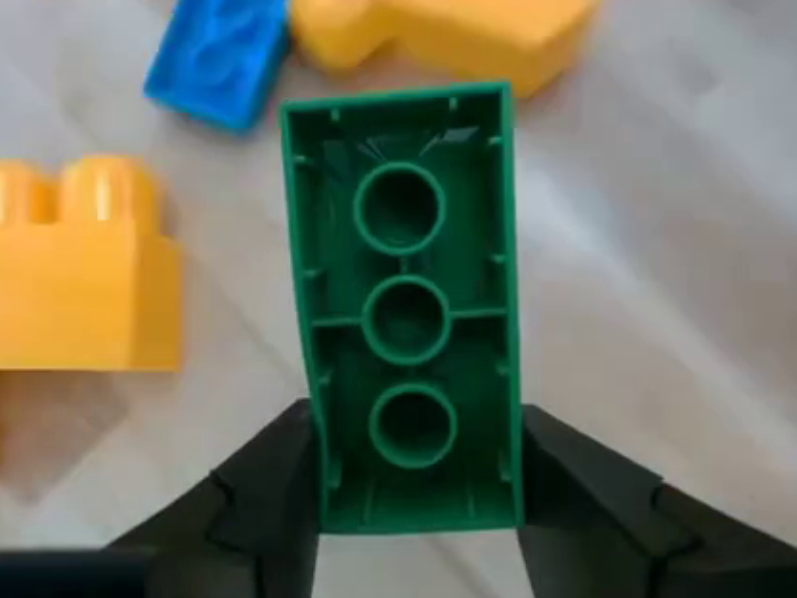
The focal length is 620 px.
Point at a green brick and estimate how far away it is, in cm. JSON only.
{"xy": [409, 449], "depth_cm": 9.4}
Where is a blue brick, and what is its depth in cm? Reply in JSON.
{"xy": [224, 48], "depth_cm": 17.9}
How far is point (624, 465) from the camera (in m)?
0.080
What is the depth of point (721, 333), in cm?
16.4
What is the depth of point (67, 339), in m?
0.159
